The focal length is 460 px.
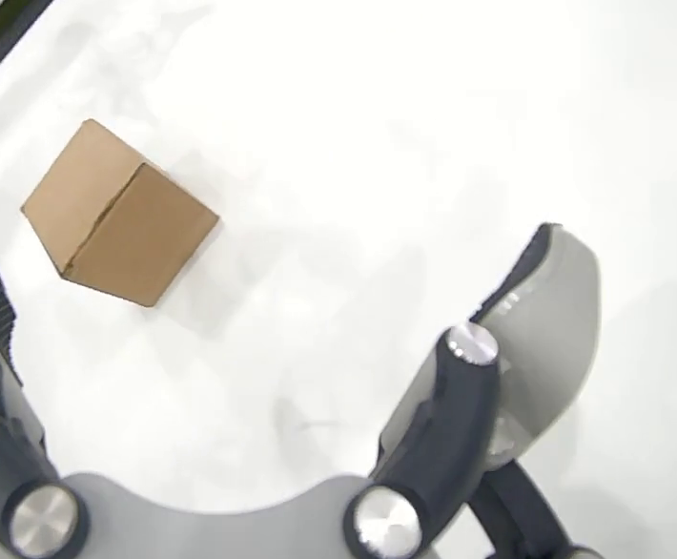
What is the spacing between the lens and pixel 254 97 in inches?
12.89

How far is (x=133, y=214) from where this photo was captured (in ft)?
0.81

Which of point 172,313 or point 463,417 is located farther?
point 172,313

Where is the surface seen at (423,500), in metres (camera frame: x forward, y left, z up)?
(0.070, -0.011, -0.030)

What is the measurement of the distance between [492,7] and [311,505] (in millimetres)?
300

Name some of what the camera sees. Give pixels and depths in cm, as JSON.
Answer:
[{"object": "carton", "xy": [118, 226], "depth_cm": 24.6}]

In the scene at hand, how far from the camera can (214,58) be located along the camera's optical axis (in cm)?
35.8

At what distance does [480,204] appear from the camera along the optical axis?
0.25 metres

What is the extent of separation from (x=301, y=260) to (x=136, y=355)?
0.447 ft

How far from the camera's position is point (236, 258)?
294mm

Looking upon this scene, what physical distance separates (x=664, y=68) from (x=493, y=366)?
0.23m

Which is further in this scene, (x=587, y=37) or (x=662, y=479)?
(x=587, y=37)

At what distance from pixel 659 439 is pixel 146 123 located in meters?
0.39

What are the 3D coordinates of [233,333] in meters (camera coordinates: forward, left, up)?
(0.280, 0.066, -0.034)

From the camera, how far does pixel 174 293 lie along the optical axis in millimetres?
306

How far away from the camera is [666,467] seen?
7.73 inches

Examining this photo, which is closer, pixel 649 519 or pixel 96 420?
pixel 649 519

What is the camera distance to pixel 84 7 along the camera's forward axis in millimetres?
481
